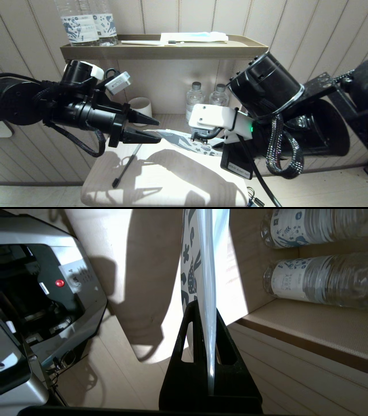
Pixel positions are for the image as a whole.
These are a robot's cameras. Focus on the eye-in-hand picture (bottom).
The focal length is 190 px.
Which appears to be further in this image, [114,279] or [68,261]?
[68,261]

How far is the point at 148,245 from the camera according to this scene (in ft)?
0.811

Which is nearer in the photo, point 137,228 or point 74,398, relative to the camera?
point 137,228

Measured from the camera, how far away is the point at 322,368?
1.750 feet

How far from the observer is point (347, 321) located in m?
0.227

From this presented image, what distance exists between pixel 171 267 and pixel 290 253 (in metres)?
0.239

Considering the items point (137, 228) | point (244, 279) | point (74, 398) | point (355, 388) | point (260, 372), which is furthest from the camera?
point (74, 398)

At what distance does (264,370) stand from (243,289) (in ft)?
2.144

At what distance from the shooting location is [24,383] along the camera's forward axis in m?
0.303

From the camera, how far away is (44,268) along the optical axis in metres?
0.630

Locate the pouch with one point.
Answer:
(205, 252)

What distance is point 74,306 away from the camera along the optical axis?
0.687m

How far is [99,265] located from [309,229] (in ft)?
0.916

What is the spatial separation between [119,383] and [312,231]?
1127 millimetres

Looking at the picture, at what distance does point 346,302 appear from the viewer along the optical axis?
9.18 inches

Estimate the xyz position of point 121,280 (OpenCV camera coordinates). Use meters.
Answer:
(-0.080, -0.042, 0.246)

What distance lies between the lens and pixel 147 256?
0.249 meters

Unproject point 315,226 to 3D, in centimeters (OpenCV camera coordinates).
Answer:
(17.1, -11.1, 23.2)
